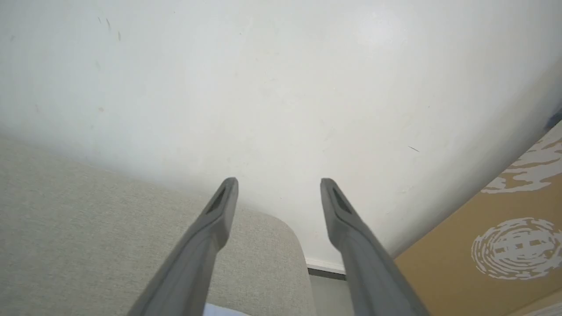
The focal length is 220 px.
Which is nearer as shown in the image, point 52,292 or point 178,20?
point 52,292

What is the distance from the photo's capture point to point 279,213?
61.9 centimetres

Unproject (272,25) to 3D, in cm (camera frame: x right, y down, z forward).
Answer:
(-1.1, -21.5, 34.9)

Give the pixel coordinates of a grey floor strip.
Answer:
(327, 293)

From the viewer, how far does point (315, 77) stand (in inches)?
15.86

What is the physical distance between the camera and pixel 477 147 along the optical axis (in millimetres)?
519

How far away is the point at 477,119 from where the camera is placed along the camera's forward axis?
47.2 cm

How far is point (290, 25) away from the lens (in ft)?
1.150

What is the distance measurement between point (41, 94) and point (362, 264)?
614 millimetres

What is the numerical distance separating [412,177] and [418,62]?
0.982 ft

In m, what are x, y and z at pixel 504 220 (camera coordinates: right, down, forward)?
(0.513, 0.145, 0.464)

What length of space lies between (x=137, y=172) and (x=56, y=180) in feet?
0.648

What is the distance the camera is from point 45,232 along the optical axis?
24.9 cm

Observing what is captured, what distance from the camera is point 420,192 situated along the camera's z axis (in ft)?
1.967

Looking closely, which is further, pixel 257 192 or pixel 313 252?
pixel 313 252

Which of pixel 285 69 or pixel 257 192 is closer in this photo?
pixel 285 69

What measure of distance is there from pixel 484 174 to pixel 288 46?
0.631 metres

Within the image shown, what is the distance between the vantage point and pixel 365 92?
0.425 metres
